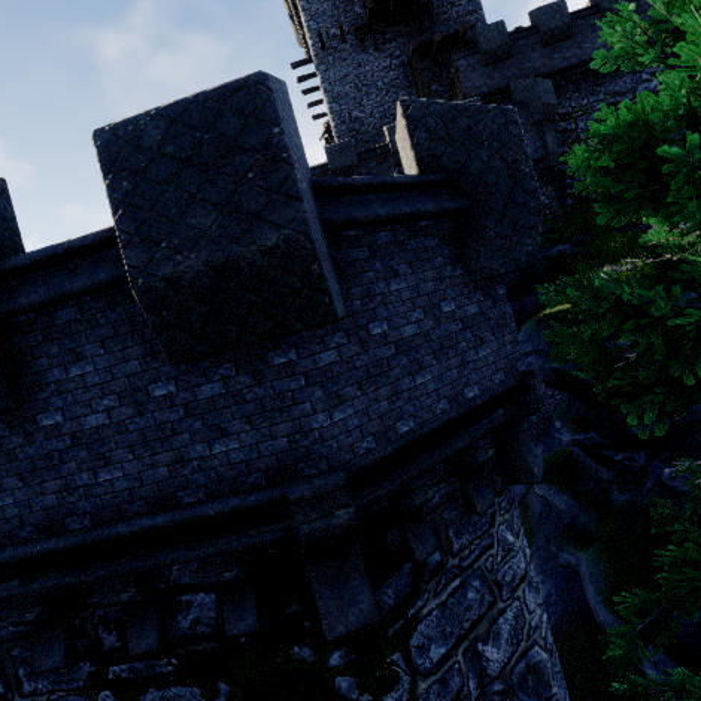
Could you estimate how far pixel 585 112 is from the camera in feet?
80.0

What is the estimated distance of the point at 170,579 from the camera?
4739 mm

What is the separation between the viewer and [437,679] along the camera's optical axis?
5.18 m

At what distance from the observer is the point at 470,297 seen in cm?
550

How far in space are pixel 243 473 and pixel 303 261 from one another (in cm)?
196

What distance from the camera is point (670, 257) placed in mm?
6050

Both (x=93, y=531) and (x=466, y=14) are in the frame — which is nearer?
(x=93, y=531)

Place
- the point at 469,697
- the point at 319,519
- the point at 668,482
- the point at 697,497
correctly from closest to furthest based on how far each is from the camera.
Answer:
the point at 319,519, the point at 469,697, the point at 697,497, the point at 668,482

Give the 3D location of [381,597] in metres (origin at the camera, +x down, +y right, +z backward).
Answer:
(2.38, 0.28, -4.84)

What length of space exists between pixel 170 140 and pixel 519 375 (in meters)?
4.61

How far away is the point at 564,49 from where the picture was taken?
932 inches

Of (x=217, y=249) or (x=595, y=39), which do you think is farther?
(x=595, y=39)

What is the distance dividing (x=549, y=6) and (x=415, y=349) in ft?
87.2

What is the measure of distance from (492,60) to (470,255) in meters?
23.5

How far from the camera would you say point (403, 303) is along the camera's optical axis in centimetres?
481

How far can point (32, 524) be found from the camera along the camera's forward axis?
4315 millimetres

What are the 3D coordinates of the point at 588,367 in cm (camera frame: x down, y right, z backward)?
(20, 309, -642)

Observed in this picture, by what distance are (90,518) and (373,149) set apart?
70.3 ft

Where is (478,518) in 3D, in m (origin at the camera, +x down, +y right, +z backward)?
(1.96, 1.49, -5.87)

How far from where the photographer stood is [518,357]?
595cm

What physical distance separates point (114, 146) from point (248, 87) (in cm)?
105

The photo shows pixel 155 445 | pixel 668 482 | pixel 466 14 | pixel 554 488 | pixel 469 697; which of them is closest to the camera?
pixel 155 445
